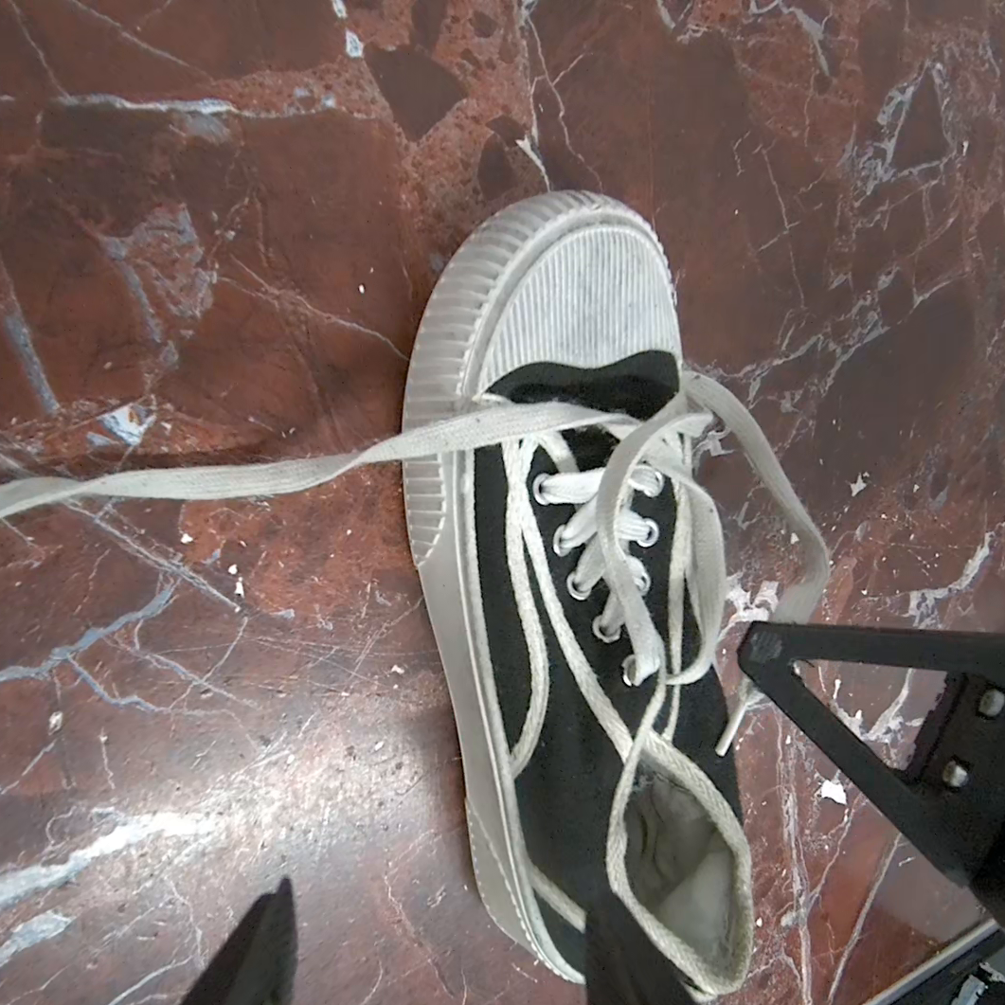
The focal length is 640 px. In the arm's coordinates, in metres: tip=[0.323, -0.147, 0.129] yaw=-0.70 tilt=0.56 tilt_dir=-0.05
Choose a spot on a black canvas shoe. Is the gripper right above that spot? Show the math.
Black canvas shoe: pixel (565, 527)
Spot straight below the gripper: (260, 688)
Error right in the image: about 0.083 m
Error up in the image: about 0.048 m
Image right, in the arm's axes = (cos(yaw), sin(yaw)) = (cos(-0.70), sin(-0.70)) = (0.765, -0.644)
Image up, in the arm's axes = (-sin(yaw), cos(yaw)) = (0.644, 0.765)
Move = error right * image right + error up * image up = 0.083 * (0.765, -0.644) + 0.048 * (0.644, 0.765) = (0.094, -0.017) m
Goal = tip + move = (0.323, -0.147) + (0.094, -0.017) = (0.417, -0.164) m
Length of the move = sqrt(0.094^2 + (-0.017)^2) = 0.096 m
Lined up (within 0.02 m)? 0.096 >= 0.02, so no
